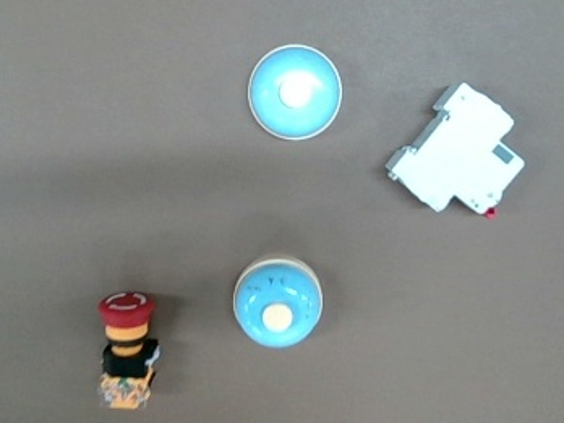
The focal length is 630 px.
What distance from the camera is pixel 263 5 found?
427 mm

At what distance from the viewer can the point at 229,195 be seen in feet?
1.474

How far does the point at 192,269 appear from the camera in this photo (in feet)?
1.504

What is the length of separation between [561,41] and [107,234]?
13.61 inches

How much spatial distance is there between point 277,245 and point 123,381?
0.145 m

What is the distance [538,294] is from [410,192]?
12.2 centimetres

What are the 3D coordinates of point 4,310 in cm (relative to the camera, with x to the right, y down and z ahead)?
(-20.6, 7.3, 46.6)

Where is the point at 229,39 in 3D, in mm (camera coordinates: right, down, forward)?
(-36, -118, 432)

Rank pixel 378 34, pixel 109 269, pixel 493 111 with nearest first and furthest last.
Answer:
pixel 493 111
pixel 378 34
pixel 109 269

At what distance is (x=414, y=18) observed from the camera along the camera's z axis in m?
0.426

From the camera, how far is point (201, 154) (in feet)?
1.459

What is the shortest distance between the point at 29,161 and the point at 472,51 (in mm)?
320

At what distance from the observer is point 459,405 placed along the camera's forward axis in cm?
47.0

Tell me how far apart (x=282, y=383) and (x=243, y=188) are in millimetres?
149

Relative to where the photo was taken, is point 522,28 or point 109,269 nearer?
point 522,28

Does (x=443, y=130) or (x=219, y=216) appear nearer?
(x=443, y=130)

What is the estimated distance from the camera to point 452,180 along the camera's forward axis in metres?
0.409

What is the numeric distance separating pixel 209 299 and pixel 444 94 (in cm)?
22.1

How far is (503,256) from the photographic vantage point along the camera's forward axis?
451 mm

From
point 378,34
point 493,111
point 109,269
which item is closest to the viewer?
point 493,111

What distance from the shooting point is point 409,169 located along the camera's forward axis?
0.409m

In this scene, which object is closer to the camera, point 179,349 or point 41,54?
point 41,54

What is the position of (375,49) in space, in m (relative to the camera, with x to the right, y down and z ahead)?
(0.064, -0.111, 0.430)
